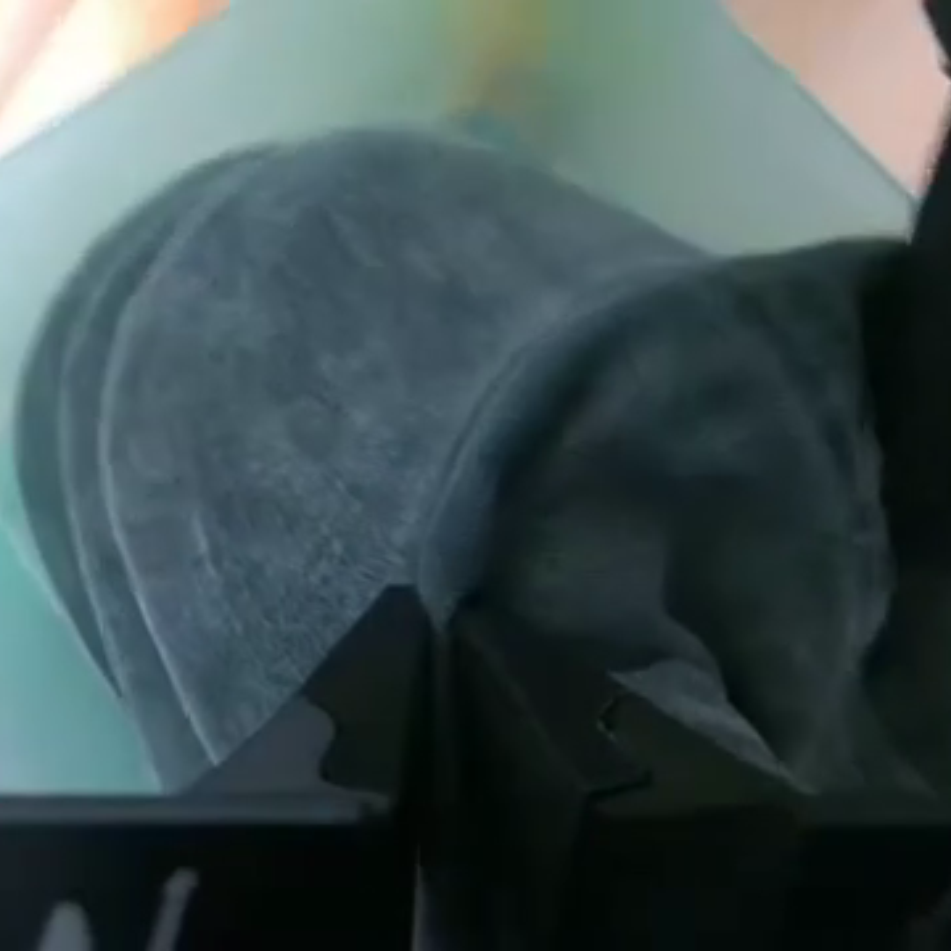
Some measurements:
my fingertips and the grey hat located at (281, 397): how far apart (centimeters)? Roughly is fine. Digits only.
5

